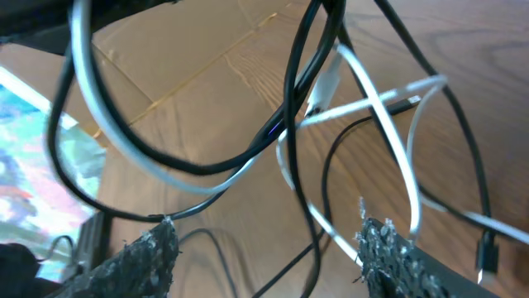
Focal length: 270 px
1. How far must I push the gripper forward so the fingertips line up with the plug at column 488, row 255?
approximately 78 millimeters
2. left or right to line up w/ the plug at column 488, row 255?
right
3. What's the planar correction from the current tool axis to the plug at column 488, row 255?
170 millimeters right and 86 millimeters down
